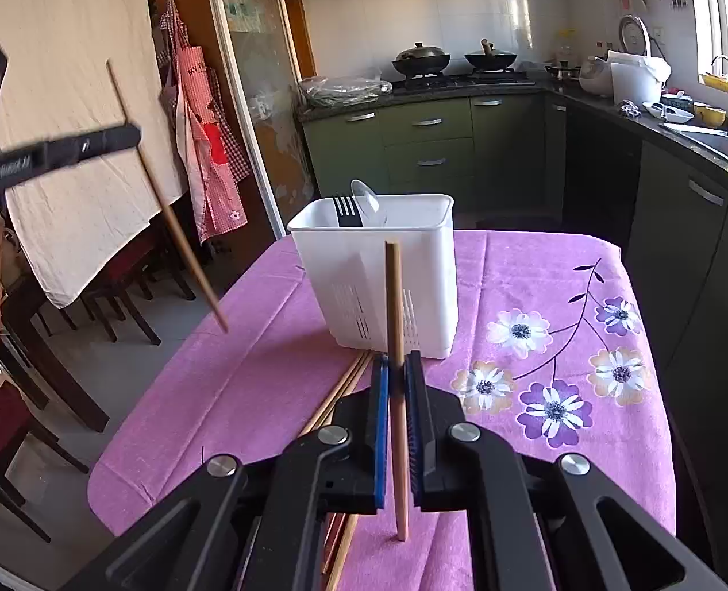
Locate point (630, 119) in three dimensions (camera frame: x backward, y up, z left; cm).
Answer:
(-75.7, 53.9, -81.3)

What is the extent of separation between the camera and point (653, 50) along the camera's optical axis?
85.8cm

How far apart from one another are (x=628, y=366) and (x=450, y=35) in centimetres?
222.4

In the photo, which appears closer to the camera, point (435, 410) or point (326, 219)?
point (435, 410)

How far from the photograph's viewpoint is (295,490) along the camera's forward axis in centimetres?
6.6

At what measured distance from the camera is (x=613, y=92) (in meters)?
0.941

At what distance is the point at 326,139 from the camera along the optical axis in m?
1.745

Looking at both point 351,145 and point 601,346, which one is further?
point 351,145

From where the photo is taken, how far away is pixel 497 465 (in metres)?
0.067

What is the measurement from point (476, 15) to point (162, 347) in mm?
2689

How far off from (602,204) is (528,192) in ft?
2.383

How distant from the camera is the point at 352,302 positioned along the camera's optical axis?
1.137 feet

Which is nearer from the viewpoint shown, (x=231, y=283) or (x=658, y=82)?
(x=658, y=82)

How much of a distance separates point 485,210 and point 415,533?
1.931m

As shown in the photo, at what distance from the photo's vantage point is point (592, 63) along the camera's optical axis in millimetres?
1046

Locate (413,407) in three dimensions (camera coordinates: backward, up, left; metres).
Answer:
(-0.094, -0.031, -0.013)

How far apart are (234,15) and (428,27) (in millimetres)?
1255

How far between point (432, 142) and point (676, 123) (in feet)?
3.982

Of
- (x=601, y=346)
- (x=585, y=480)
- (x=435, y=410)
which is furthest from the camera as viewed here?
(x=601, y=346)

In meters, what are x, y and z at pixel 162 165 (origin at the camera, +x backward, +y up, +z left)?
(-1.129, 0.484, 0.778)

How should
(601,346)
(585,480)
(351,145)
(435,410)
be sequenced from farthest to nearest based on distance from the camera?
(351,145), (601,346), (435,410), (585,480)

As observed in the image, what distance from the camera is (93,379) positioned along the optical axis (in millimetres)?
1568

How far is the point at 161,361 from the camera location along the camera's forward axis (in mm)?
1591
